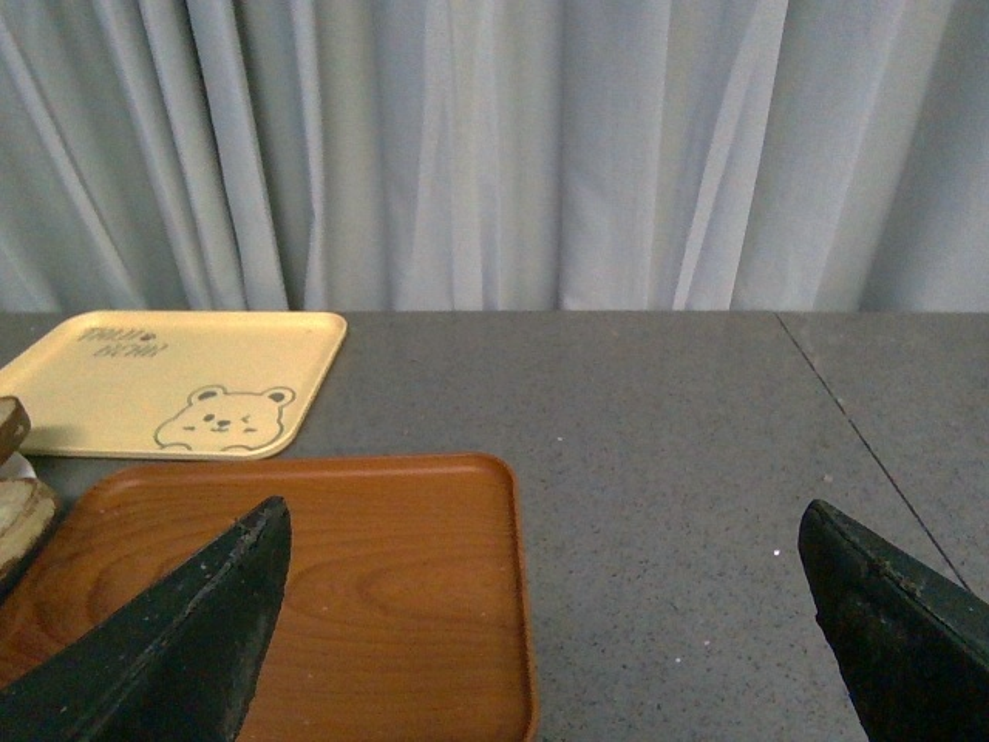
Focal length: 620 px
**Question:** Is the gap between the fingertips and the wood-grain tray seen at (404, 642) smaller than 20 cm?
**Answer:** no

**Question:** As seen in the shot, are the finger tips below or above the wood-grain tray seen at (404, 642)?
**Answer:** above

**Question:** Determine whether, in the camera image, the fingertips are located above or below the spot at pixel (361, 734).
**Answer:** above

